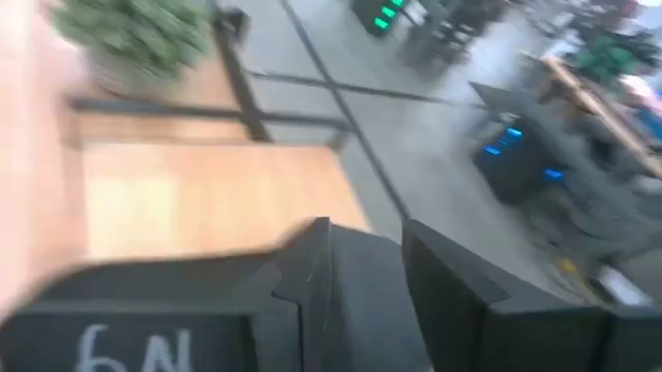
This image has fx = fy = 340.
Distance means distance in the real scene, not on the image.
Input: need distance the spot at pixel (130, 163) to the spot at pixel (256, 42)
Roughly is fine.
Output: 2.2m
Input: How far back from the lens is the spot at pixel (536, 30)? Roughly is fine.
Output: 3.4m
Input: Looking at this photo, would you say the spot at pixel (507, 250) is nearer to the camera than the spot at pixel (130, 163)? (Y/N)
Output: N
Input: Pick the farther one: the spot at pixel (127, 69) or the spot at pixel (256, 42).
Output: The spot at pixel (256, 42)
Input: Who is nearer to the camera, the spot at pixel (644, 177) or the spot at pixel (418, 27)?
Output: The spot at pixel (644, 177)
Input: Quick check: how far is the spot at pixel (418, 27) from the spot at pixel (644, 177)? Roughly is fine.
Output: 2.2m
